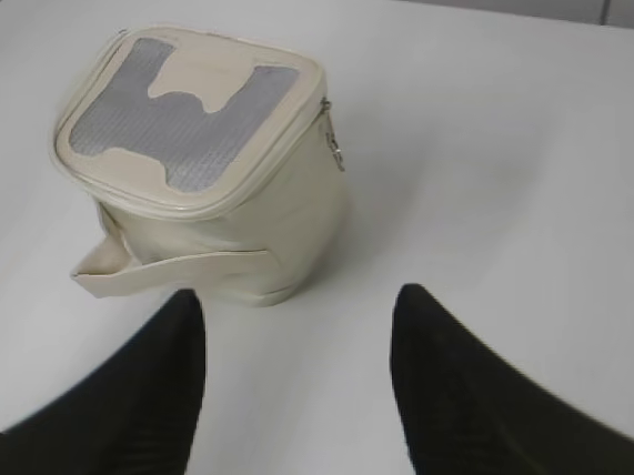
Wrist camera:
The point at <72, 234> lies at roughly 48.4 centimeters from the camera.
The point at <536, 130> lies at roughly 43.7 centimeters from the camera.
The point at <411, 180> lies at roughly 43.4 centimeters from the camera.
The point at <167, 453> lies at roughly 9.3 centimeters from the camera.
